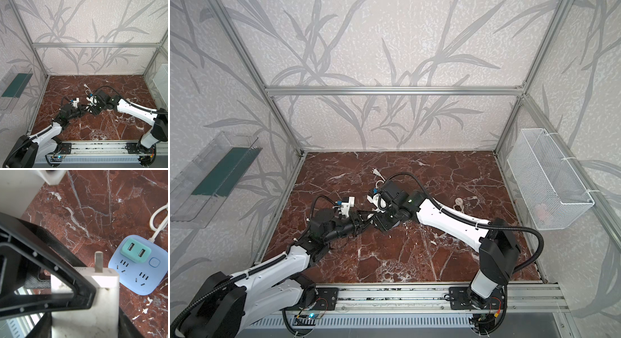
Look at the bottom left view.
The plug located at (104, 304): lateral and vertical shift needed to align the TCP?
17 mm right and 26 mm up in the gripper's frame.

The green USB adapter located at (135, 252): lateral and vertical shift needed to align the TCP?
87 mm right and 21 mm up in the gripper's frame.

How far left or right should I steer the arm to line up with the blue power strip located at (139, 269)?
117 mm right, roughly.

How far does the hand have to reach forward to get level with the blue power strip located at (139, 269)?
Approximately 96 mm.

